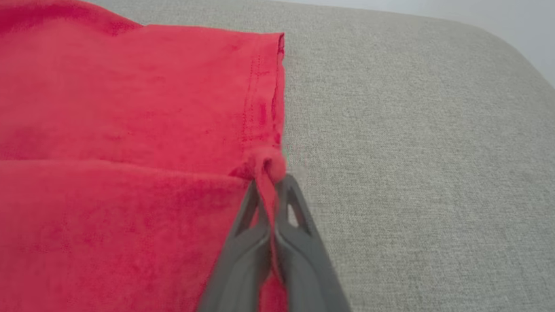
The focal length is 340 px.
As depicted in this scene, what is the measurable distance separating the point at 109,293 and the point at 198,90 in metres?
0.132

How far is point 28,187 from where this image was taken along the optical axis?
147 millimetres

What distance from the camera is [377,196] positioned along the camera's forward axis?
179mm

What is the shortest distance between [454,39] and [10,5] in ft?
1.237

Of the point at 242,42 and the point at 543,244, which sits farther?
the point at 242,42

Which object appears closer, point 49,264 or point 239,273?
point 239,273

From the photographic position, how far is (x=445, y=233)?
0.560 ft

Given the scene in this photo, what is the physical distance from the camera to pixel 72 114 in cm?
18.4

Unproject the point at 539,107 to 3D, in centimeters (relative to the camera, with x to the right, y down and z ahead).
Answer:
(22.4, -4.2, 27.8)

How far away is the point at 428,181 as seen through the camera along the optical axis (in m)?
0.193

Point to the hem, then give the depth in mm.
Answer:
[265, 102], 206 mm

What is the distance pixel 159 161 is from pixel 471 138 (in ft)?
0.664

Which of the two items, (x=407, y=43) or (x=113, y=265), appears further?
(x=407, y=43)

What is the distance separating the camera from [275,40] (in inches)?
9.93

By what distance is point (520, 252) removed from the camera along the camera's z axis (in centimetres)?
17.0

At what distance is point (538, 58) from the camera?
58.2cm

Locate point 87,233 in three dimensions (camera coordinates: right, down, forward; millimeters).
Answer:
(-79, 32, 138)

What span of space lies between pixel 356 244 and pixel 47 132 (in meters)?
0.166
